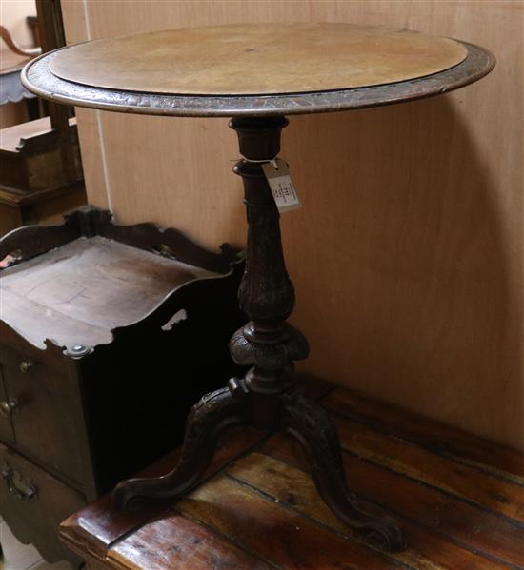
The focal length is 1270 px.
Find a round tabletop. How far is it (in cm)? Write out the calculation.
Location: (254, 69)
Endpoints: (22, 77), (491, 62)
Apparent span = √((491 − 22)² + (77 − 62)²) = 469 px
Real span ≈ 67.5 cm
Distance from the camera = focal length × real span ÷ apparent span = 1270 × 67.5 ÷ 469 = 182.8 cm
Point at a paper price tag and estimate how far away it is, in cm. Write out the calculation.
Location: (281, 185)
Endpoints: (272, 161), (290, 209)
Apparent span = √((290 − 272)² + (209 − 161)²) = 51 px
Real span ≈ 7.9 cm
Distance from the camera = focal length × real span ÷ apparent span = 1270 × 7.9 ÷ 51 = 196.7 cm
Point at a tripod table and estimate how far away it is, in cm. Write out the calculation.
Location: (259, 119)
Endpoints: (255, 28), (351, 526)
Apparent span = √((351 − 255)² + (526 − 28)²) = 507 px
Real span ≈ 77.7 cm
Distance from the camera = focal length × real span ÷ apparent span = 1270 × 77.7 ÷ 507 = 194.6 cm
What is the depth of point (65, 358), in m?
2.19
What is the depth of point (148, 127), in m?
2.62
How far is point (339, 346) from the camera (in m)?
2.51
